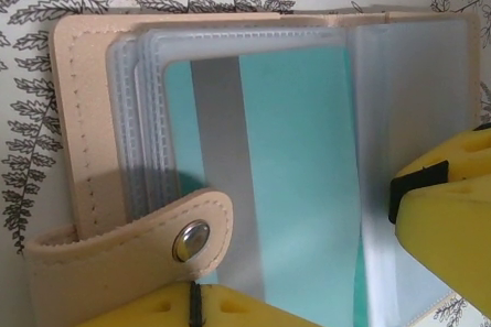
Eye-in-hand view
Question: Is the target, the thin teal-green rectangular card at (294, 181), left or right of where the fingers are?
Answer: Right.

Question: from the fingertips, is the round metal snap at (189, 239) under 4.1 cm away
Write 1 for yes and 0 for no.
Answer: 1

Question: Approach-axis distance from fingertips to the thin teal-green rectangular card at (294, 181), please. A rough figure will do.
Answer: ~1 in.

